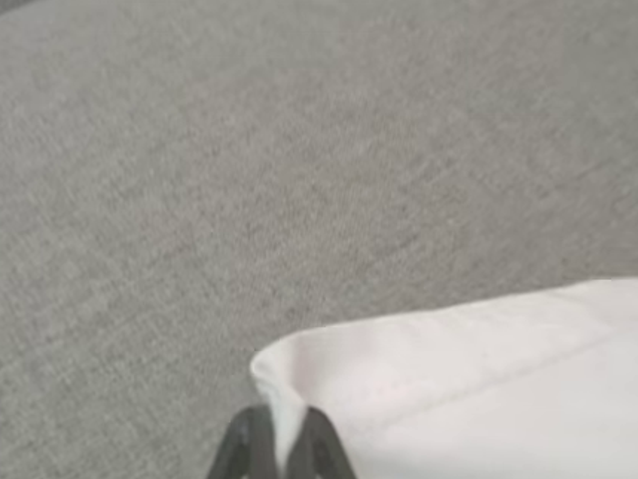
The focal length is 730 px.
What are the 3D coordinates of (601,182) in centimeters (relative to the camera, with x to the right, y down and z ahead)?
(6.7, -1.3, 18.3)

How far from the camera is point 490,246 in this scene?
170 millimetres

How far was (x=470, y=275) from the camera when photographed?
0.165 metres

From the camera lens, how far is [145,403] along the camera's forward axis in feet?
0.474

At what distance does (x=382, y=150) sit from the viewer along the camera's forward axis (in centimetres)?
18.9

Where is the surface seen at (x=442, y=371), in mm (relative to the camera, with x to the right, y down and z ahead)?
(21, 23, 125)

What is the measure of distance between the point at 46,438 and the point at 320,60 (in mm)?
126

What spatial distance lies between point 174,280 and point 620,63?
0.439 feet

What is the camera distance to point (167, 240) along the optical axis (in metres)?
0.171

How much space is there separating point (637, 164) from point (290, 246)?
8.8 centimetres

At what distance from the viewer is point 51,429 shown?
5.54 inches

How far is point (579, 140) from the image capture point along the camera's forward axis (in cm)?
19.1

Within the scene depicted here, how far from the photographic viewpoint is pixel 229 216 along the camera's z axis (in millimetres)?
175

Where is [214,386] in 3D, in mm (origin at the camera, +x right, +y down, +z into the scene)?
(-22, 30, 147)

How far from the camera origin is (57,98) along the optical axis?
205mm

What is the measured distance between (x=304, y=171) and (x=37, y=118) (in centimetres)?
7.5
